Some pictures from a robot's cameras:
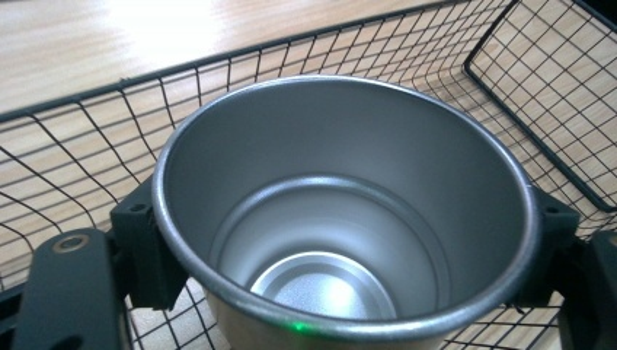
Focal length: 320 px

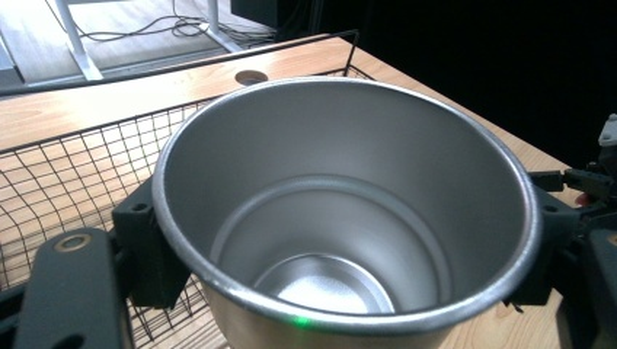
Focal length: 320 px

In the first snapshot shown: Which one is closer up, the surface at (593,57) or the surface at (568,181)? the surface at (568,181)
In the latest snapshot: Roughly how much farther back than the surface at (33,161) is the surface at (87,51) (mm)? approx. 1367 mm
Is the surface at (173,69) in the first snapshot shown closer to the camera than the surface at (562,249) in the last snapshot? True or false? false
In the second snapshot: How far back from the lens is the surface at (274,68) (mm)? approx. 500 mm
